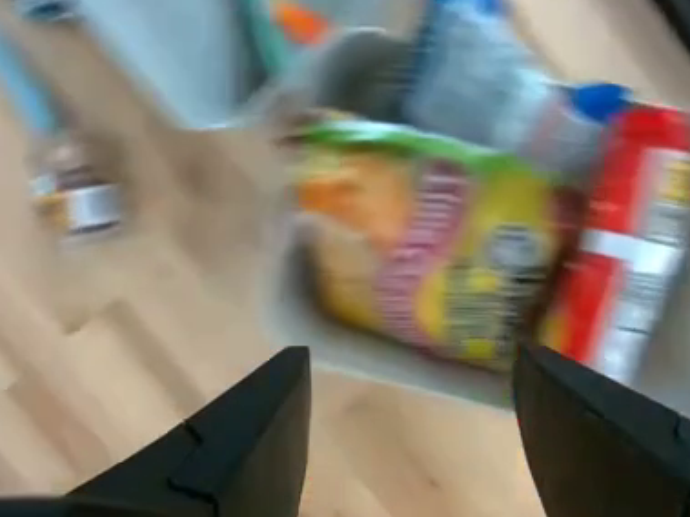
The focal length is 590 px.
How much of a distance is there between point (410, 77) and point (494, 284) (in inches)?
3.61

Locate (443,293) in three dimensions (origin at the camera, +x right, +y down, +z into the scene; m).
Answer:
(0.038, 0.014, 0.229)

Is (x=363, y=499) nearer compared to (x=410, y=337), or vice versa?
(x=410, y=337)

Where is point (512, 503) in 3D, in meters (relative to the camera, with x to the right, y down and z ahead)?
(0.095, 0.139, 0.328)

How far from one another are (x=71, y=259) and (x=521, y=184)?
26.4 centimetres

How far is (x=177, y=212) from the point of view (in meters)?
0.334

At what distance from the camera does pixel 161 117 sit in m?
0.329

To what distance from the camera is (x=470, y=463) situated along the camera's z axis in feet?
1.078

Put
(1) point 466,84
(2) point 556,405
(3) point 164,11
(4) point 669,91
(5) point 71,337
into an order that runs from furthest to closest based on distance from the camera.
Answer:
(5) point 71,337, (3) point 164,11, (4) point 669,91, (1) point 466,84, (2) point 556,405

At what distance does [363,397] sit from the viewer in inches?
13.10

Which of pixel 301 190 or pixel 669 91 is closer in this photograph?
pixel 301 190

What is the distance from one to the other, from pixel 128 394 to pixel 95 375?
0.073 ft

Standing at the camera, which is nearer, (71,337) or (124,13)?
(124,13)

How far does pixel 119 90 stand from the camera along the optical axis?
330mm

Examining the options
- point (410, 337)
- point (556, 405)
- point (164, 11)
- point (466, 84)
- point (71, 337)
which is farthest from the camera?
point (71, 337)

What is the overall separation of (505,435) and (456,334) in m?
0.111

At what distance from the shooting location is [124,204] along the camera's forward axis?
33.8 cm

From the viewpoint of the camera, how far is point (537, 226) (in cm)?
20.1

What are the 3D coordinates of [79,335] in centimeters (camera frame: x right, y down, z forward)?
(-15.6, 4.6, 35.2)

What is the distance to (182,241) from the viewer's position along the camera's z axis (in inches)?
13.23

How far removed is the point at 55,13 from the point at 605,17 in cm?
28.3

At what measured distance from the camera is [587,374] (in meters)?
0.088

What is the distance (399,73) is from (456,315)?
0.103 m
